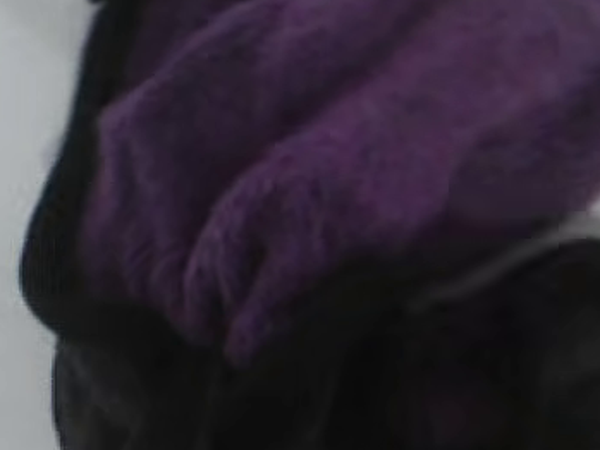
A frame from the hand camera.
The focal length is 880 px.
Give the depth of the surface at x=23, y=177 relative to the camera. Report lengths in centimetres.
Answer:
Looking through the camera, the surface at x=23, y=177 is about 15.4 centimetres away.
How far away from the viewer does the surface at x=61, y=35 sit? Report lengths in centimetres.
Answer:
In this image, the depth of the surface at x=61, y=35 is roughly 14.9 centimetres.
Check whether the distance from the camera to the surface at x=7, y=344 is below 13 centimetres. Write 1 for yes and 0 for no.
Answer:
0
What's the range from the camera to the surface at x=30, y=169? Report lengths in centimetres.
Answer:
The camera sees the surface at x=30, y=169 at a depth of 15.3 centimetres.
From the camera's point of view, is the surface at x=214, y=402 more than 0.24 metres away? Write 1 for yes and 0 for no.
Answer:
0
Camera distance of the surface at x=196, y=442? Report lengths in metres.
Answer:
The surface at x=196, y=442 lies at roughly 0.092 metres from the camera.
